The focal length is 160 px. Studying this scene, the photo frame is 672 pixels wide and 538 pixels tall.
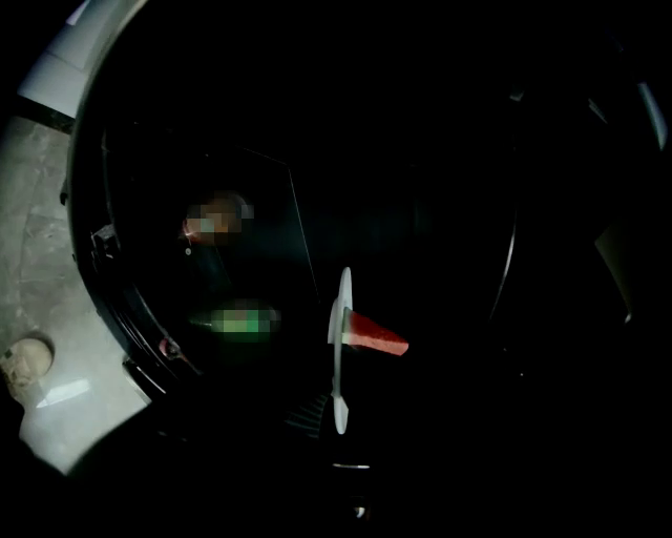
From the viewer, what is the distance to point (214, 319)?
0.895ft

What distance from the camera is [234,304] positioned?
0.936 feet

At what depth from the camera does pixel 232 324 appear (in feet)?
0.86

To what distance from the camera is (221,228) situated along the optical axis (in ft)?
0.72

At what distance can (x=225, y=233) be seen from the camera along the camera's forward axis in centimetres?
23.3

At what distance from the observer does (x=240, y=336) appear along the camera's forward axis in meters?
0.27

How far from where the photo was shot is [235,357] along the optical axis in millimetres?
249

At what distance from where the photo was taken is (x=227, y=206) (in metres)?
0.21
